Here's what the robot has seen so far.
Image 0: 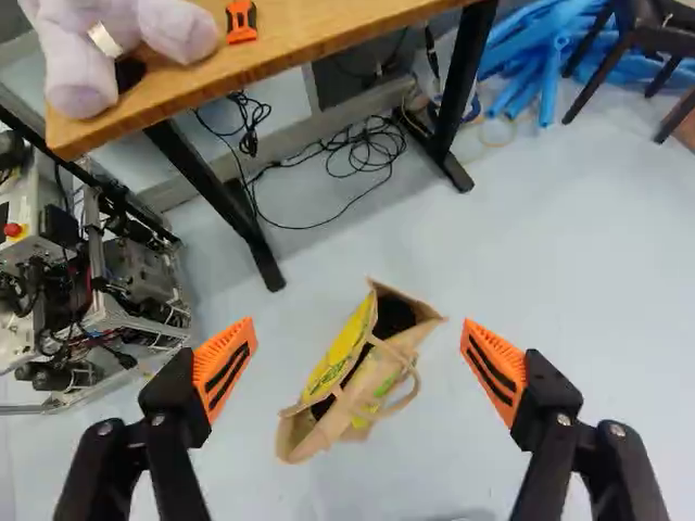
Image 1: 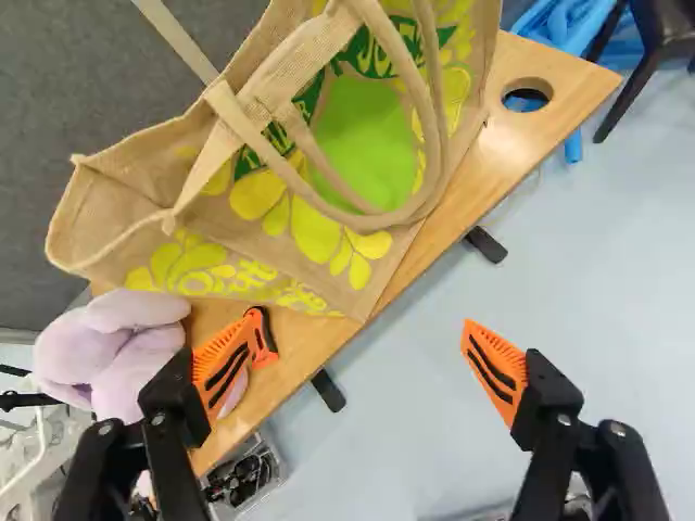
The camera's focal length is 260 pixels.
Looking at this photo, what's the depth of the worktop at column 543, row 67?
The image puts the worktop at column 543, row 67 at a depth of 0.451m.
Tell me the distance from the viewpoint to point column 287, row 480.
Relative to the camera, point column 287, row 480 sits at a depth of 1.019m.
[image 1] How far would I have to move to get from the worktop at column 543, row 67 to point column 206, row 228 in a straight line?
Going straight from the worktop at column 543, row 67 to point column 206, row 228 covers 0.603m.
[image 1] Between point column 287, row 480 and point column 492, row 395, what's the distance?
Point column 287, row 480 and point column 492, row 395 are 1.208m apart.
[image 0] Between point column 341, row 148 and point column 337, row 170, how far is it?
Going straight from point column 337, row 170 to point column 341, row 148 covers 0.143m.
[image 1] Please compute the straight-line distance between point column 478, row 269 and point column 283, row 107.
From point column 478, row 269 to point column 283, row 107 it is 0.994m.
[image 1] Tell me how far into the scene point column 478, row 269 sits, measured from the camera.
From where the picture was taken, point column 478, row 269 is about 1.044m away.
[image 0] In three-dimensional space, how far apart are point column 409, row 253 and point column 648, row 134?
Between point column 409, row 253 and point column 648, row 134, the distance is 1.295m.
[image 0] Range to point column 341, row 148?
Measured from the camera, point column 341, row 148 is 1.239m away.
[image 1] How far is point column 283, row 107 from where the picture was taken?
The estimated depth of point column 283, row 107 from the camera is 0.226m.
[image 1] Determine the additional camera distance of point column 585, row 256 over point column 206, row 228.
The depth gap between point column 206, row 228 and the farther point column 585, row 256 is 0.694m.
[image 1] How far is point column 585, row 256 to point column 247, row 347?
The distance from point column 585, row 256 to point column 247, row 347 is 1.196m.
